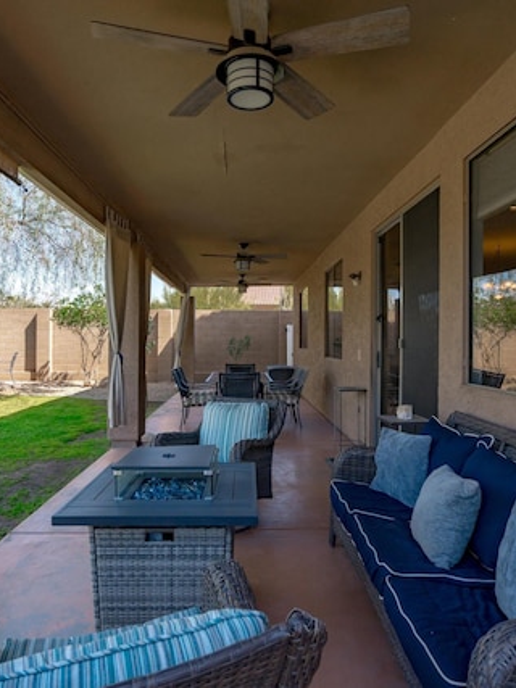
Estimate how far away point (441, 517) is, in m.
2.04
